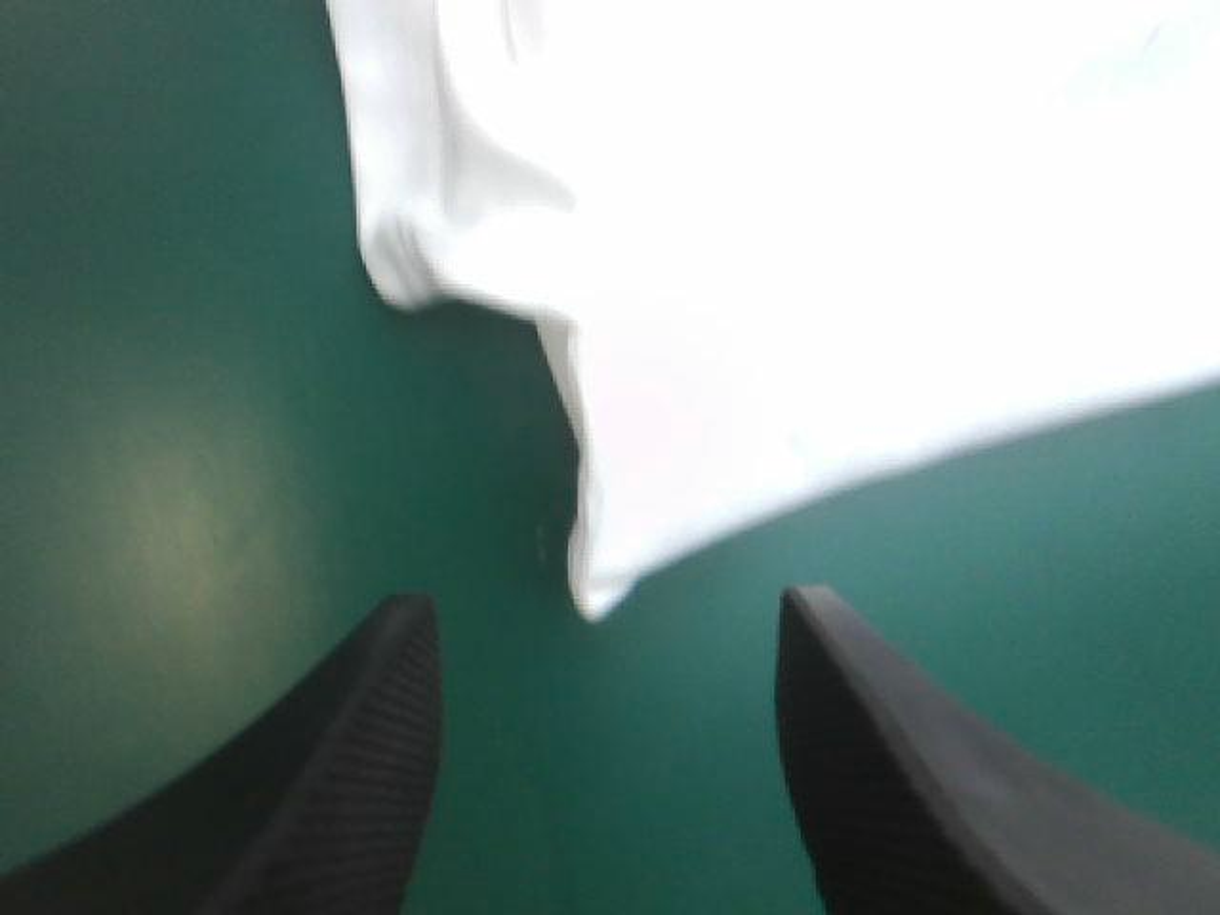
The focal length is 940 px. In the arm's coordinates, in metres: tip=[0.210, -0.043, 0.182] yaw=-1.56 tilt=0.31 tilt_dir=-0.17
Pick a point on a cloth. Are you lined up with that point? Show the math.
Cloth: at (824, 246)
Spot straight below the gripper: (585, 523)
Error right in the image ≈ 0.057 m
Error up in the image ≈ 0.061 m
Image right, in the arm's axes = (cos(yaw), sin(yaw)) = (cos(-1.56), sin(-1.56)) = (0.011, -1.000)
Image up, in the arm's axes = (-sin(yaw), cos(yaw)) = (1.000, 0.011)
Move = error right · image right + error up · image up = 0.057 · (0.011, -1.000) + 0.061 · (1.000, 0.011) = (0.062, -0.056) m
New position = tip + move = (0.210, -0.043) + (0.062, -0.056) = (0.272, -0.099) m
Distance to move = √(0.062² + (-0.056)²) = 0.084 m
Lined up (within 0.02 m)? 0.084 ≥ 0.02, so no
